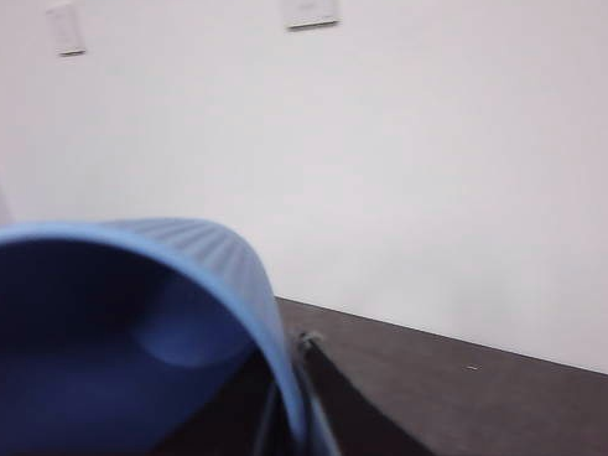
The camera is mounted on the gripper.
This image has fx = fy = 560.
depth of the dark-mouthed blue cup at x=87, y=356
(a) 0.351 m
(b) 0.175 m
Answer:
b
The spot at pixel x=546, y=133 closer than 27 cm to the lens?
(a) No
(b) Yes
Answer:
a
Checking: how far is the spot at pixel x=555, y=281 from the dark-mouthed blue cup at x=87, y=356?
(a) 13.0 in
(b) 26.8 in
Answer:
b
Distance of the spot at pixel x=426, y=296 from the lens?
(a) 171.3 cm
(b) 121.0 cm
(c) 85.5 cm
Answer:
c
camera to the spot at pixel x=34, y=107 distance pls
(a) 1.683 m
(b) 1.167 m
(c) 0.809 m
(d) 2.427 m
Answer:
b
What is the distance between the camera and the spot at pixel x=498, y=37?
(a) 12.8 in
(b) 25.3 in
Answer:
b
